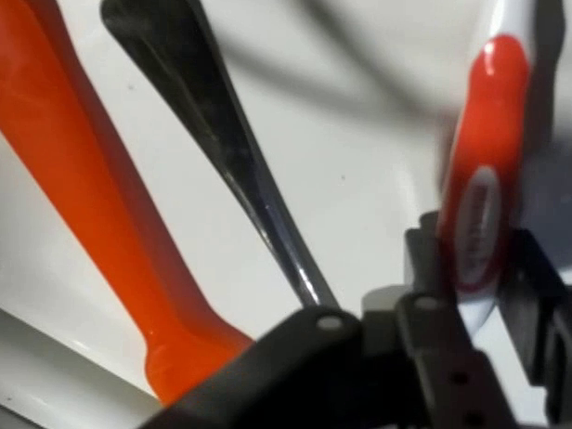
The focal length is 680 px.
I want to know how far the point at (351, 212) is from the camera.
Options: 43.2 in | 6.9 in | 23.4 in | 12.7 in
6.9 in
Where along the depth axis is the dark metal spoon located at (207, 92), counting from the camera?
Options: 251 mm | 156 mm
156 mm
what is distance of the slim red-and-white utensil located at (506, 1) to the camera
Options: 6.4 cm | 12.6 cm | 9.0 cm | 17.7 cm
12.6 cm
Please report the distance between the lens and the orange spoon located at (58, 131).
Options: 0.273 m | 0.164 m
0.164 m
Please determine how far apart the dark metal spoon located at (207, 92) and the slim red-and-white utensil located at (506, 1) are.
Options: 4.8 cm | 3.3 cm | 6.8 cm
6.8 cm
